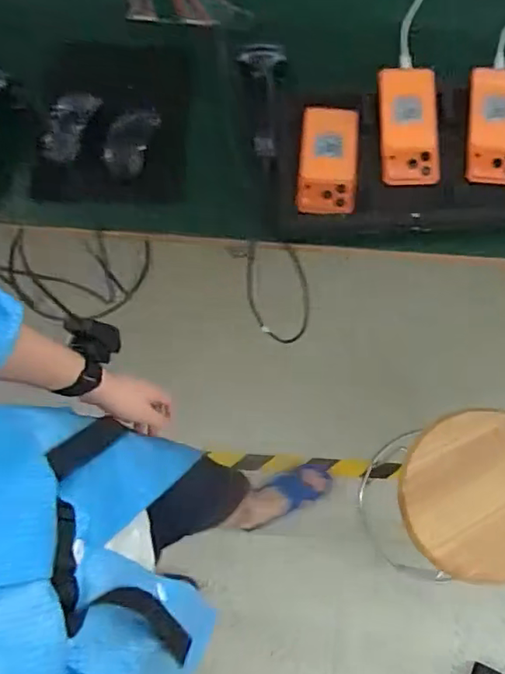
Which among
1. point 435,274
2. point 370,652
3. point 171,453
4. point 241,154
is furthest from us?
point 435,274

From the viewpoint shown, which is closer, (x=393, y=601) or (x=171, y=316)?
(x=393, y=601)

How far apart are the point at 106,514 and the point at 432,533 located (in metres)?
0.590

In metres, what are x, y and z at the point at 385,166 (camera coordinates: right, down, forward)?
(0.190, -0.231, 0.772)

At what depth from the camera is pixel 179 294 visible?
152.0cm

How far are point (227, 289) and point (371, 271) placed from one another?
382 mm

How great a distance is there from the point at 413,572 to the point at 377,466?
262 mm

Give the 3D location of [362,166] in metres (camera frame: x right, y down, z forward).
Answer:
(0.159, -0.233, 0.784)

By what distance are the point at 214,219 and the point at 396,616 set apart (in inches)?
38.87

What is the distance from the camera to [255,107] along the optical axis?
2.645 ft

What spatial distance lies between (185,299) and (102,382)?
34.40 inches

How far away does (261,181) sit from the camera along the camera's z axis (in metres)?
0.800

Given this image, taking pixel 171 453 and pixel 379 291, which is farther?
pixel 379 291

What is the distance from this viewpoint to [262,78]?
78.4 cm

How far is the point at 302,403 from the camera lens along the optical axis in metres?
1.565

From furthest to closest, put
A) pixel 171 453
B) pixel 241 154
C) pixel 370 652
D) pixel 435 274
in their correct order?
pixel 435 274 → pixel 370 652 → pixel 241 154 → pixel 171 453

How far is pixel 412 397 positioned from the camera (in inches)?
58.43

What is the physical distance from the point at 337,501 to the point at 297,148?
862 millimetres

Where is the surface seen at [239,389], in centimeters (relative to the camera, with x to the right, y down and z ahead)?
(-2.4, 15.3, 157.0)

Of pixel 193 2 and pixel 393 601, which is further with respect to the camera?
pixel 393 601

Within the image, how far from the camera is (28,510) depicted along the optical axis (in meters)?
0.395

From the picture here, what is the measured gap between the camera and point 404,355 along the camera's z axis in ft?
4.923

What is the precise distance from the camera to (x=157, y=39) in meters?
0.916
